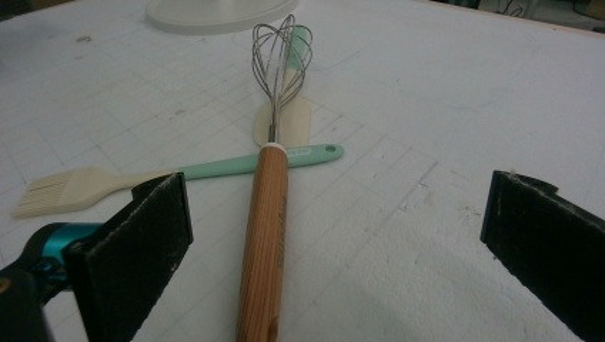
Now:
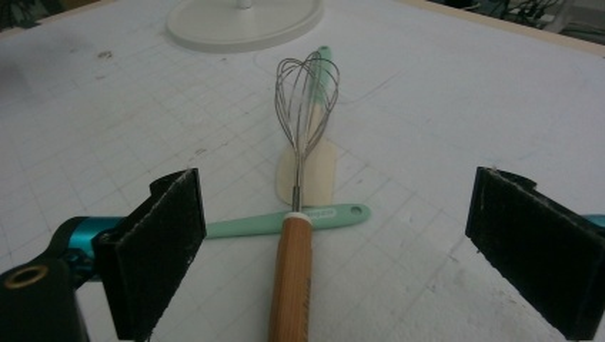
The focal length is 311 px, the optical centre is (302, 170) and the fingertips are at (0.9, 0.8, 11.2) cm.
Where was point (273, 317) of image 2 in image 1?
[248, 239]
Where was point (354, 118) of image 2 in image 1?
[329, 81]
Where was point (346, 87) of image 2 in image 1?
[320, 57]
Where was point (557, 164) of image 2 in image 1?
[515, 109]
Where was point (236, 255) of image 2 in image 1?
[214, 192]
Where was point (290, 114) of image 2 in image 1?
[267, 73]
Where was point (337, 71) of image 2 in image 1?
[311, 36]
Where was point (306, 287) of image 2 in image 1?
[281, 211]
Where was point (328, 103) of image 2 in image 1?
[303, 62]
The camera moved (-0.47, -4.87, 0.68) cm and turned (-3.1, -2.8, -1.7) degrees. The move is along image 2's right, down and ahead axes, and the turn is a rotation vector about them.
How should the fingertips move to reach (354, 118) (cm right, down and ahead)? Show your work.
Match in image 1: (329, 81)
Lens distortion: small
With the camera's turn undone = (329, 81) rotated by (3.1, 2.8, 1.7) degrees = (348, 63)
Disparity in y = 63 - 118 = -55 px
Pixels from centre = 63 - 170 = -107 px
Depth = (focal length * move down - pixels from centre * move ahead) / disparity = (311 * (-4.87) - (-107) * 0.68) / (-55) = (-1514.57 - (-72.76)) / (-55) = -1441.81 / (-55) = 26.2 cm
Right of the camera = (x - centre x) * depth / focal length = (354 - 302) * 26.2 / 311 = 4.4 cm
Down from the camera = (y - centre y) * depth / focal length = (118 - 170) * 26.2 / 311 = -4.4 cm
From the fingertips = (right, down, depth) - fingertips = (4.4, -4.4, 26.2) - (0.9, 0.8, 11.2) = (3.5, -5.2, 15.0) cm
Between the fingers? no
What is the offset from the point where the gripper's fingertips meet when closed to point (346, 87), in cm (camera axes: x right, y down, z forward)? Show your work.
Match in image 1: (320, 57)
Lens distortion: small
With the camera's turn undone = (320, 57) rotated by (3.1, 2.8, 1.7) degrees = (340, 38)
Disparity in y = 38 - 87 = -49 px
Pixels from centre = 38 - 170 = -132 px
Depth = (focal length * move down - pixels from centre * move ahead) / disparity = (311 * (-4.87) - (-132) * 0.68) / (-49) = (-1514.57 - (-89.76)) / (-49) = -1424.81 / (-49) = 29.1 cm
Right of the camera = (x - centre x) * depth / focal length = (346 - 302) * 29.1 / 311 = 4.1 cm
Down from the camera = (y - centre y) * depth / focal length = (87 - 170) * 29.1 / 311 = -7.8 cm
From the fingertips = (right, down, depth) - fingertips = (4.1, -7.8, 29.1) - (0.9, 0.8, 11.2) = (3.2, -8.6, 17.9) cm
Between the fingers? no
